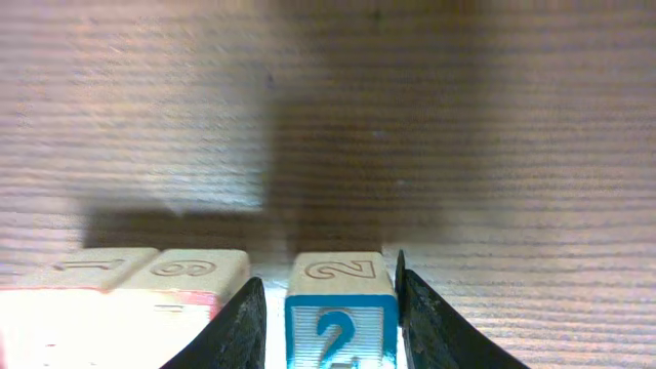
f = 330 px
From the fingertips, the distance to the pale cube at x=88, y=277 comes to 6.6 centimeters.
